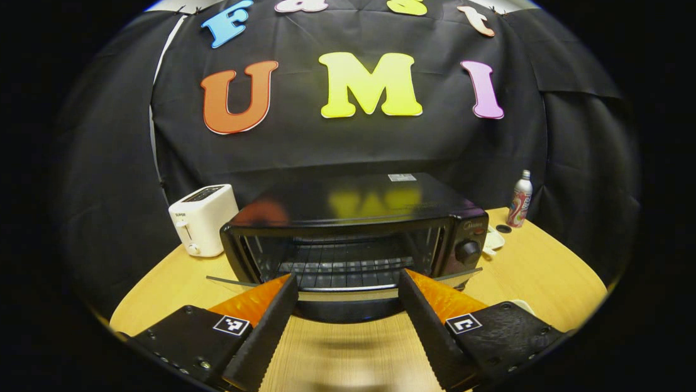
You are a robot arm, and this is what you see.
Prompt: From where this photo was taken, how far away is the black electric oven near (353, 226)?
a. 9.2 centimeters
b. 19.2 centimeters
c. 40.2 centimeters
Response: b

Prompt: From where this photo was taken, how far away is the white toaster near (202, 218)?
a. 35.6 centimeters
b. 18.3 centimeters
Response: a

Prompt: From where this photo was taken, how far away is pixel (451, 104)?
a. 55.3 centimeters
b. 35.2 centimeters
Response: a

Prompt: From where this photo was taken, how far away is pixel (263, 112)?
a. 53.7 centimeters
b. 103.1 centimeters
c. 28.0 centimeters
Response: a

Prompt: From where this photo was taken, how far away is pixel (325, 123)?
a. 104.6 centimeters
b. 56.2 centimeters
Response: b

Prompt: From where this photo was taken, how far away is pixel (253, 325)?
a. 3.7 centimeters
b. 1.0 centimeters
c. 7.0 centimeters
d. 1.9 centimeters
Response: c

